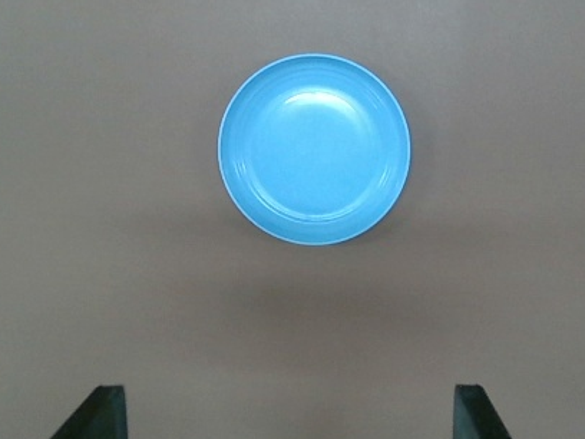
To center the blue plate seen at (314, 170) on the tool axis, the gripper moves 0.004 m left and 0.043 m up.
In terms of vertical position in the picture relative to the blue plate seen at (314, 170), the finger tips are further down.
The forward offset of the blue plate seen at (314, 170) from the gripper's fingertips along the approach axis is 0.433 m.
